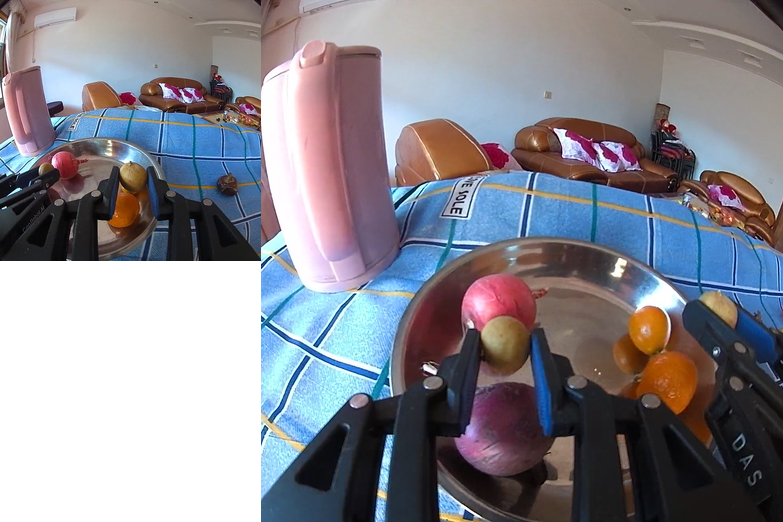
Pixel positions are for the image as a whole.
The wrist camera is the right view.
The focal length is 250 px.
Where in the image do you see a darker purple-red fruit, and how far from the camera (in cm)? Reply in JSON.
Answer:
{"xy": [508, 430], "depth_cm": 8.4}

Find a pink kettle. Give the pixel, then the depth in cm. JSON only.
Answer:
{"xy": [328, 172], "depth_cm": 10.4}

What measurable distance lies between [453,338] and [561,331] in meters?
0.09

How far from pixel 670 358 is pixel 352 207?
26.9 cm

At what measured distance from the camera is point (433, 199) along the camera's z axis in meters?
0.29

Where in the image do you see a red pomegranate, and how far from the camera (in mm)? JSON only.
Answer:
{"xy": [498, 299], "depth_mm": 149}

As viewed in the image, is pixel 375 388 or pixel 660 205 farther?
pixel 660 205

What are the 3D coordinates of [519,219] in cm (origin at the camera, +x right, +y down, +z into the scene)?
(-0.2, -4.6, 27.4)

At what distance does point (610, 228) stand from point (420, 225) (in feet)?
0.74

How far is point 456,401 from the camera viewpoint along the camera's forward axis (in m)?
0.07

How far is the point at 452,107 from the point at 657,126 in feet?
10.92

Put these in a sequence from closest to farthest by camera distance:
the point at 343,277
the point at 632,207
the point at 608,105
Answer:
the point at 343,277, the point at 632,207, the point at 608,105

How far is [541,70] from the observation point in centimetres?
209.1

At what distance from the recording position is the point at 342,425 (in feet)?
0.14

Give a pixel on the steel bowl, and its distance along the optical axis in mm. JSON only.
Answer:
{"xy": [652, 272], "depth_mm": 209}

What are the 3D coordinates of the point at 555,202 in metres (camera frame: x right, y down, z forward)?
(0.040, -0.068, 0.281)

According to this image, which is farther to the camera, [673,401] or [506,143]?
[506,143]

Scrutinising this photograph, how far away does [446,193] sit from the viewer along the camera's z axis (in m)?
0.29

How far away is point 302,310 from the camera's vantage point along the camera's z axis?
0.17 metres

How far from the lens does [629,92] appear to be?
111.29 inches

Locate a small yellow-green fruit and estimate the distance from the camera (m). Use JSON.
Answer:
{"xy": [506, 349], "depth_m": 0.106}

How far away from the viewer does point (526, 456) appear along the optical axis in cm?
8.0
